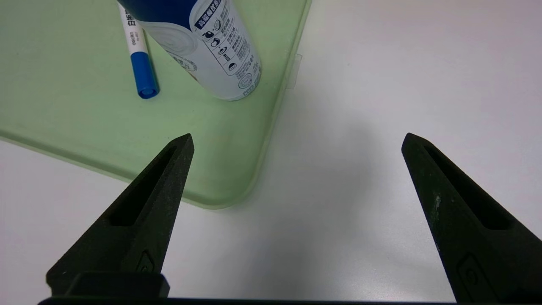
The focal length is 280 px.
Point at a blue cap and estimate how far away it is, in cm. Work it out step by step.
Position in the image: (144, 73)
Endpoints: (137, 51), (149, 97)
Apparent size = sqrt((149 - 137)**2 + (97 - 51)**2) = 48 px
Actual size ~ 4.1 cm
Distance from the camera = focal length * actual size / apparent size = 280 * 4.1 / 48 = 23.9 cm
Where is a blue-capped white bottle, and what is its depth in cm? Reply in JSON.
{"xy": [196, 26], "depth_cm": 13.5}
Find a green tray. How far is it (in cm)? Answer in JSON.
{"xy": [76, 115], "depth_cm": 25.4}
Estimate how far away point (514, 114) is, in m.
0.19
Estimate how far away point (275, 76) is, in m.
0.22
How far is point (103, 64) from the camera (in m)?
0.26
